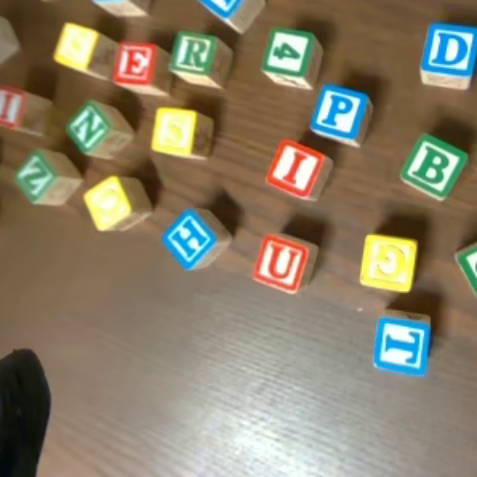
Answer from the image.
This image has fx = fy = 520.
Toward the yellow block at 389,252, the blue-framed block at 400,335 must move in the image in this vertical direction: up.
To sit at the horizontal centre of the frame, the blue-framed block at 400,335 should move left.
